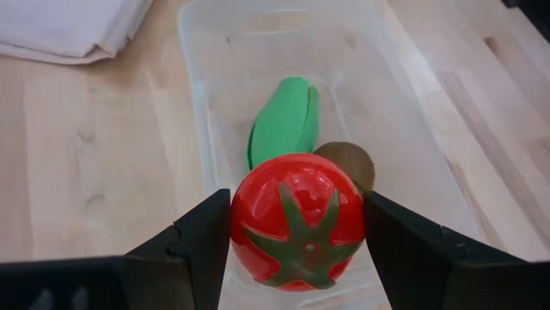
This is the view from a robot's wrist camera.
Query: How far is the container at pixel [256, 41] displaced sideways from the gripper fingers, in inches?
Result: 1.3 in left.
Query: Horizontal and vertical move so the jaws point at the small red tomato-like ball at pixel [296, 205], in inches?
Result: 0.1 in left and 0.3 in up.
Query: How far forward, along the gripper's axis, is the container at pixel [256, 41] from the tips of the jaws, in inches?
Result: Around 8.1 in.
Query: Do the fingers need to come up or go down in the wrist cam's view to aim at the container at pixel [256, 41]?
Result: Up.
